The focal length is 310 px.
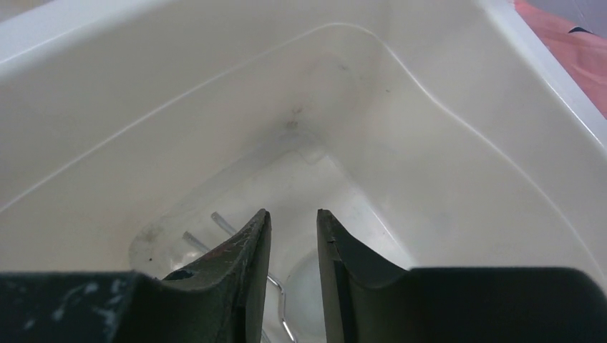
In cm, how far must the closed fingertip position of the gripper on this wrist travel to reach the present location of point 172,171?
8.9

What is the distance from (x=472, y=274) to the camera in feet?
0.111

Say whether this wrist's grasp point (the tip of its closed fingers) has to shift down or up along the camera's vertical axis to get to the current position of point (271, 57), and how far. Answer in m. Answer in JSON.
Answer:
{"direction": "up", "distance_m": 0.077}

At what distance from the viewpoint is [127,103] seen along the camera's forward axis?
111mm

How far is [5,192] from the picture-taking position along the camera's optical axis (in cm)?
9.9

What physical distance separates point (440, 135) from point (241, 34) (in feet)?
0.378

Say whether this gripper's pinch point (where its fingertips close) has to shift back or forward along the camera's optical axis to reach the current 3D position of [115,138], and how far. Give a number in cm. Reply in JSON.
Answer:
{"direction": "back", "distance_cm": 2.8}

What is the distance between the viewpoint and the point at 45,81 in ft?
0.272

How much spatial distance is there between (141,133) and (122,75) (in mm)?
36

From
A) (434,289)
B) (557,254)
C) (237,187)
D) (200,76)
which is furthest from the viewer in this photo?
(237,187)

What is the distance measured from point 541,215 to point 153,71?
18.3cm

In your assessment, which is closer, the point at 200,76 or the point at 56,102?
the point at 56,102

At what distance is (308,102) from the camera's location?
0.787 feet

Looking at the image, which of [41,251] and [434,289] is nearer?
[434,289]

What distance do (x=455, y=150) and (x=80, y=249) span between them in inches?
8.13

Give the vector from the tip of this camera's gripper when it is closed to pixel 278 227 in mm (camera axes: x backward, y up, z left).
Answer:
(-108, -24, 17)

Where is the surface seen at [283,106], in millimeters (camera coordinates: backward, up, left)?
(-225, 49, 15)

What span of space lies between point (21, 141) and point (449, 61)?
163 millimetres

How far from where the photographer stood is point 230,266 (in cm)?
7.9

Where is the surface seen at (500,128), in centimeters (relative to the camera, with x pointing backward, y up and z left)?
(-14.0, 2.0, -9.0)

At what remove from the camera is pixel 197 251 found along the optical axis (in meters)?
0.238

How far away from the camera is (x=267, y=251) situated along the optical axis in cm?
12.6

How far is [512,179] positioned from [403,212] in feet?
0.326

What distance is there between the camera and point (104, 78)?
3.77 inches

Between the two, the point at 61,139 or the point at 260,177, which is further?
the point at 260,177

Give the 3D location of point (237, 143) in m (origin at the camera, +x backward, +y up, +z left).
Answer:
(-0.236, 0.023, 0.051)

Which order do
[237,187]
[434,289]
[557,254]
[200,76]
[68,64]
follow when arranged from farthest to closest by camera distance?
[237,187], [557,254], [200,76], [68,64], [434,289]
